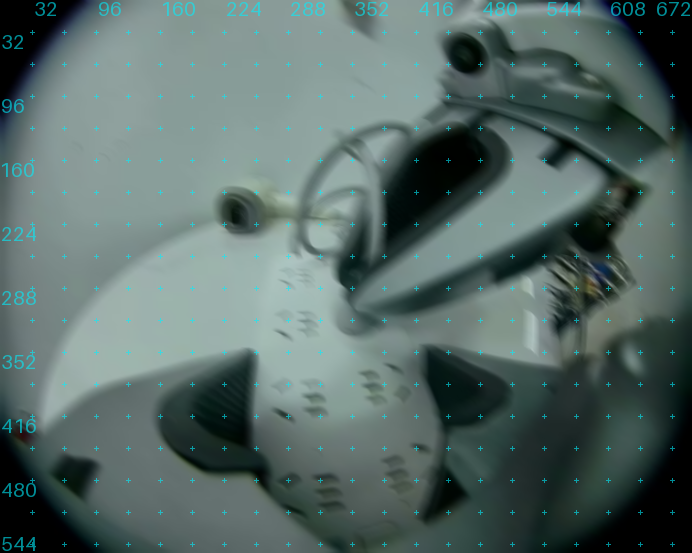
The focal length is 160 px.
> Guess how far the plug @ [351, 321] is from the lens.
4 inches.
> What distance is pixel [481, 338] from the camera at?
5 inches.
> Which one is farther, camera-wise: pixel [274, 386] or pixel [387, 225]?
Pixel [387, 225].
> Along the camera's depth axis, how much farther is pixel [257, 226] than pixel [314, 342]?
5 inches.
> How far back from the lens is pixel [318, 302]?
4 inches.
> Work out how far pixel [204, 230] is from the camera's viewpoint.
9 inches.
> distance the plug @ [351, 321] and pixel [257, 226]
9 inches.
